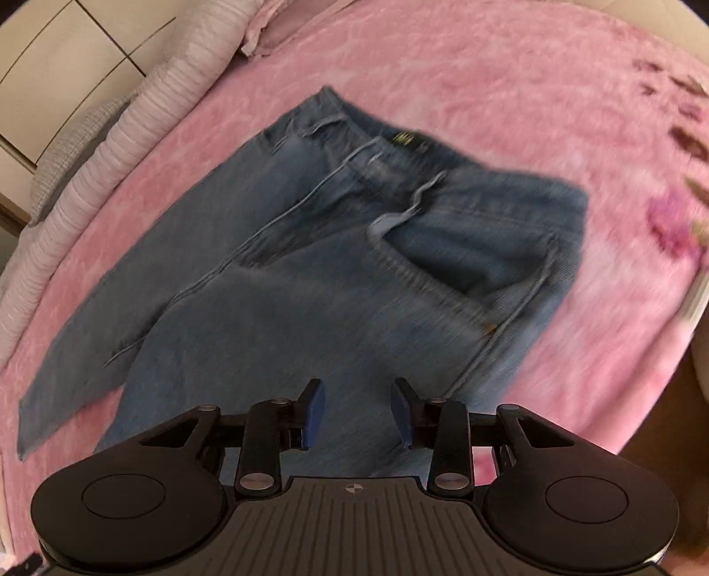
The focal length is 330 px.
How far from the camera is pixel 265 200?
1.051 feet

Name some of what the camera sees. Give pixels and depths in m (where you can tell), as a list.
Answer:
- jeans [310, 284]
- pale striped quilt [133, 133]: 0.514 m

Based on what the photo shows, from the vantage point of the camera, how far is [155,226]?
0.423 metres

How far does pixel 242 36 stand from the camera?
49.1 cm

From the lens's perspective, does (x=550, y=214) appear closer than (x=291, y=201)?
Yes

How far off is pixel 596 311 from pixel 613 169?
0.133 metres

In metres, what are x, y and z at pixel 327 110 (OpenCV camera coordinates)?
(-0.032, -0.233, 0.336)

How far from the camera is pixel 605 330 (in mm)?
171

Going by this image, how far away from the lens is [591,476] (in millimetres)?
50

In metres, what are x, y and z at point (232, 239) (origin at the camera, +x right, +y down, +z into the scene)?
(-0.125, -0.072, 0.320)

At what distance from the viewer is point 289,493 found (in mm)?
55

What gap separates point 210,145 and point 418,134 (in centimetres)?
36.8

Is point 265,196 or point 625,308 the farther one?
point 265,196

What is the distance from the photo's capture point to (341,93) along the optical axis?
38.9 cm

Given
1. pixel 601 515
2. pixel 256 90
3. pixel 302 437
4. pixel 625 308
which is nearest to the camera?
pixel 601 515

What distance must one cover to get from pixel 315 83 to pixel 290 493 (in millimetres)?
539

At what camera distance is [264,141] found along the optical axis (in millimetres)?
370

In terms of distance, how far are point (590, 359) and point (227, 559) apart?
8.52 inches
